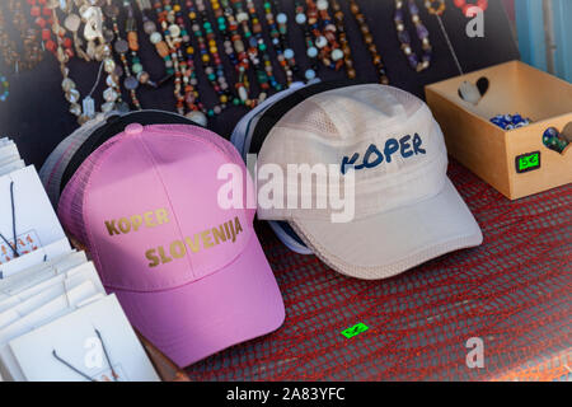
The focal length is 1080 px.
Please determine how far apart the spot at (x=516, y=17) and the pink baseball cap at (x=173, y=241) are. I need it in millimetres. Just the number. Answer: 540
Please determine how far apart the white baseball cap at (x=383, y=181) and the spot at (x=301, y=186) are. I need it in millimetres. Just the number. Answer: 75
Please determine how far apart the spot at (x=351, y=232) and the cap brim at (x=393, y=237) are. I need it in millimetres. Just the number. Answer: 39
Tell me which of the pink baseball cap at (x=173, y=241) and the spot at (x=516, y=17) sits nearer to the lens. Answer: pink baseball cap at (x=173, y=241)
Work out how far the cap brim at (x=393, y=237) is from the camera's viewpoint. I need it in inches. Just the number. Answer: 38
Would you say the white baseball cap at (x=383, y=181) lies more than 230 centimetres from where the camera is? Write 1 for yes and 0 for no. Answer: 0
